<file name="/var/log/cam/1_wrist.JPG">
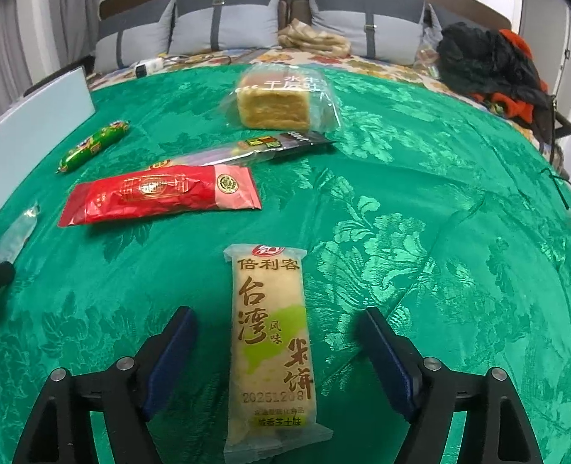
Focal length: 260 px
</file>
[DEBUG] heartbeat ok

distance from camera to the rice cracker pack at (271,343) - 10.1 centimeters
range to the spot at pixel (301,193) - 17.3 centimeters
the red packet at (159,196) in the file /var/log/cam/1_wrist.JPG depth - 14.0 centimeters
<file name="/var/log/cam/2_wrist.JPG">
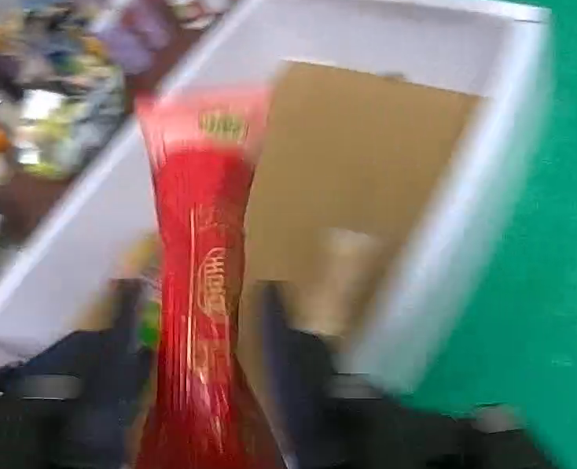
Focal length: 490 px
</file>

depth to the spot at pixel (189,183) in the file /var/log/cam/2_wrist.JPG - 12.4 centimeters
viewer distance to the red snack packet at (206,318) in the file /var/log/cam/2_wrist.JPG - 10.4 centimeters
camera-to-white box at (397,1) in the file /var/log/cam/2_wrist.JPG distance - 39.6 centimeters
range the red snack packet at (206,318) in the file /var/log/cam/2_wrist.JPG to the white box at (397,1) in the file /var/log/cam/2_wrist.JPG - 38.6 centimeters
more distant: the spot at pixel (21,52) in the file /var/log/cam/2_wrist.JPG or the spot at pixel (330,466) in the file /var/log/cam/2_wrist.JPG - The spot at pixel (21,52) in the file /var/log/cam/2_wrist.JPG
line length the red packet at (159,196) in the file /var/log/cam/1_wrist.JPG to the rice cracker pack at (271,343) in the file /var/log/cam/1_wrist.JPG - 10.5 centimeters
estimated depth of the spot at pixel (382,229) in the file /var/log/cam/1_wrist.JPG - 15.4 centimeters
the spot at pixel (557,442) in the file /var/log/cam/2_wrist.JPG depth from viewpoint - 26.8 centimeters
